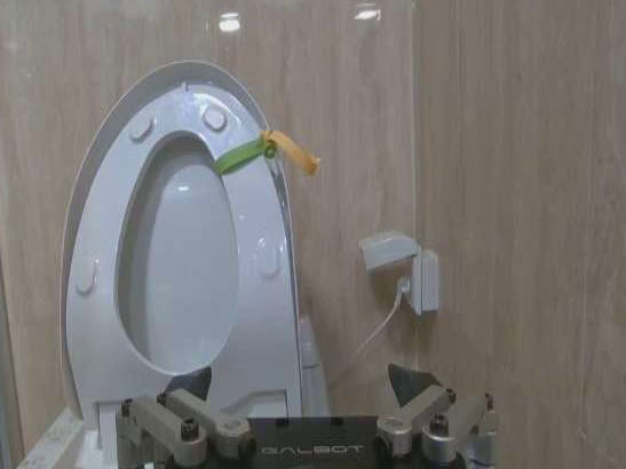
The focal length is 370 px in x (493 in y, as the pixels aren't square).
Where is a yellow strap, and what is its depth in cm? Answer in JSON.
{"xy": [300, 156], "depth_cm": 57.9}
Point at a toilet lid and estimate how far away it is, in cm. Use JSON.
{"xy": [177, 287], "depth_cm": 64.8}
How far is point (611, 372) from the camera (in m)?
0.353
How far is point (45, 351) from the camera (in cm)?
95.7
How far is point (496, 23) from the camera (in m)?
0.522
